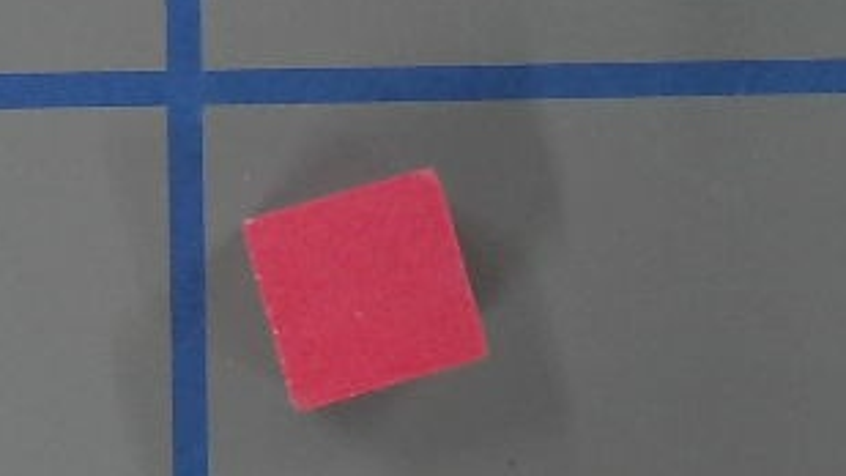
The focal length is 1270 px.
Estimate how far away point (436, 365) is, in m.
0.309
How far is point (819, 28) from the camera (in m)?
0.363
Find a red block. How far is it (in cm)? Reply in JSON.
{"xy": [365, 291], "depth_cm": 30.8}
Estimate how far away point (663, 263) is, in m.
0.362
